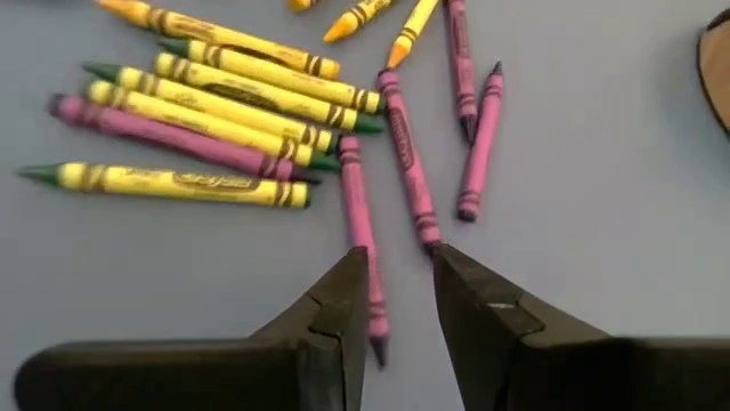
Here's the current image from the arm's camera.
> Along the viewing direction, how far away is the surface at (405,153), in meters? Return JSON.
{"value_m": 0.161}
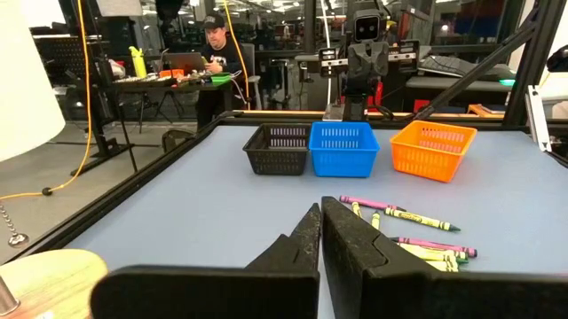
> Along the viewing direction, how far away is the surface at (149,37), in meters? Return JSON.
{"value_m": 3.461}
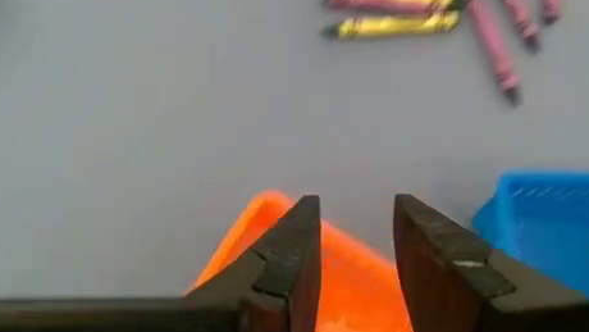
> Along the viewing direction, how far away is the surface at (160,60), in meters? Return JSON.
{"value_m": 0.261}
